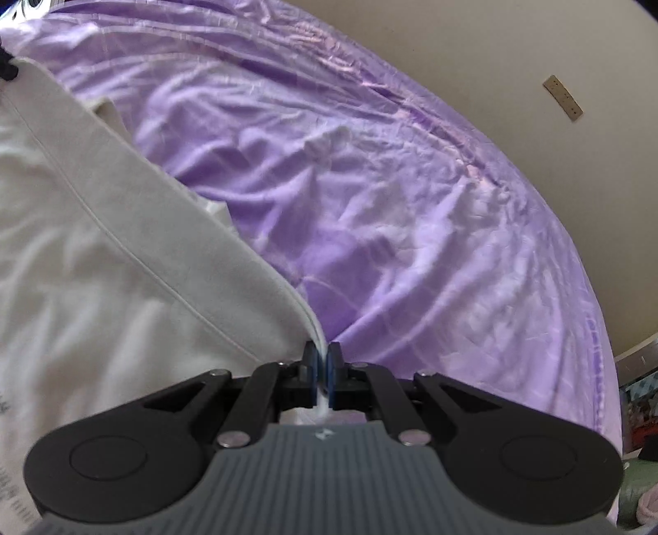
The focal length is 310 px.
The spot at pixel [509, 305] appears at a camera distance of 33.5 cm.
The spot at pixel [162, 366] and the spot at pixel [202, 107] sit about 25.5 cm from each other.
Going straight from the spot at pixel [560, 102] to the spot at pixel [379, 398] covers 169.0 cm.
